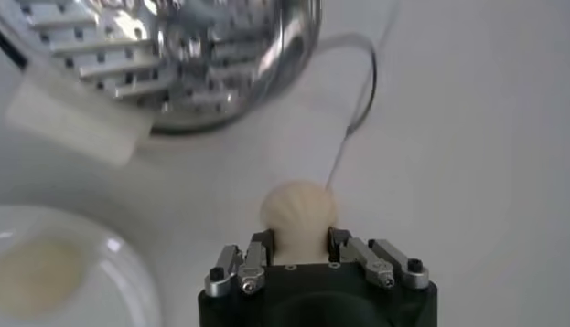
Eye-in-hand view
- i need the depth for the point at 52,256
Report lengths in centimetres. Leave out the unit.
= 35.0
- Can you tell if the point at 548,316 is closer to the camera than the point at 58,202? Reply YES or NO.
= NO
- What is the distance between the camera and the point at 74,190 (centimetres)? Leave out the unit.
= 37.5
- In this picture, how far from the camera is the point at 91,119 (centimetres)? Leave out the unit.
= 22.3
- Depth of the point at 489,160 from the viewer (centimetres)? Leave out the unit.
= 69.0
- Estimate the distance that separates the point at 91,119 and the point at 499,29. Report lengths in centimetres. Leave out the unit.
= 90.0
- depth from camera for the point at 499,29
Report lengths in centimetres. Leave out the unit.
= 74.0
